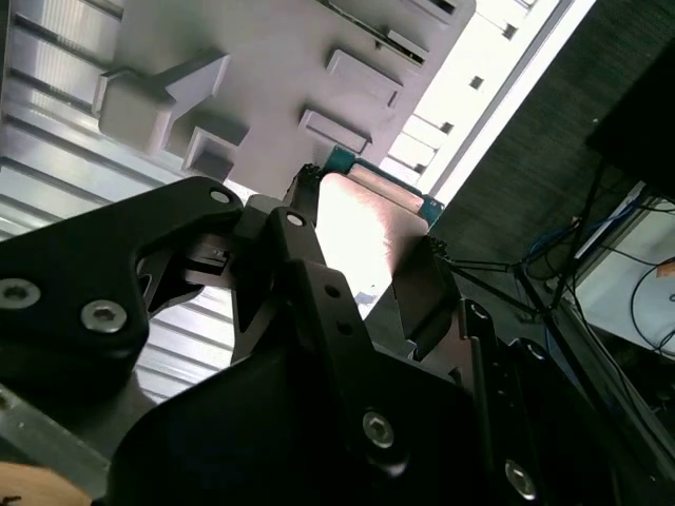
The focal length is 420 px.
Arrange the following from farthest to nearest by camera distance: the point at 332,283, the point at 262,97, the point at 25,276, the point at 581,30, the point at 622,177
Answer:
the point at 622,177 → the point at 581,30 → the point at 262,97 → the point at 332,283 → the point at 25,276

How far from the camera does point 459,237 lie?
135.8cm

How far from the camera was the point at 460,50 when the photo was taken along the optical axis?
1.008ft

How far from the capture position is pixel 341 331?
0.080 meters

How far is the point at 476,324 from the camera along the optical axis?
110mm

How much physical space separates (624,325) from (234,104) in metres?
1.511

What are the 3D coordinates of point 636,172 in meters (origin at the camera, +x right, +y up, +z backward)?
(0.823, 0.215, -1.132)

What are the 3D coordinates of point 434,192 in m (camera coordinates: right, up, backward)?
(0.086, 0.052, -0.369)

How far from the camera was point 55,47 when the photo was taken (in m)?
0.311

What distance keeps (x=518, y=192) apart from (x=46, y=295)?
1.357 metres

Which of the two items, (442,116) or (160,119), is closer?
(160,119)

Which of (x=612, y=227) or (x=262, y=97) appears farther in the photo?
(x=612, y=227)

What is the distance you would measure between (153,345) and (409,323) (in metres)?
0.415

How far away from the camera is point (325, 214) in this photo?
0.142m

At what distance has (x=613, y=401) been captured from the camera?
1.024 m

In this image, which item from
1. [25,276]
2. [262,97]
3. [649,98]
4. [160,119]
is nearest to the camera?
[25,276]

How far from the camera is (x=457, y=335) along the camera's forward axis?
0.354ft

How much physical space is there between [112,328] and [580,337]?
1.234 metres

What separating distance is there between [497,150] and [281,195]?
1004mm

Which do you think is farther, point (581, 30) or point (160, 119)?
point (581, 30)

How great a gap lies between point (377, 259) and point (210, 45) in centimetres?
23.9

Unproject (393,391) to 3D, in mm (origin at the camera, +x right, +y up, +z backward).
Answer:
(10, -24, -70)

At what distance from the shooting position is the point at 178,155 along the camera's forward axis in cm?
35.1
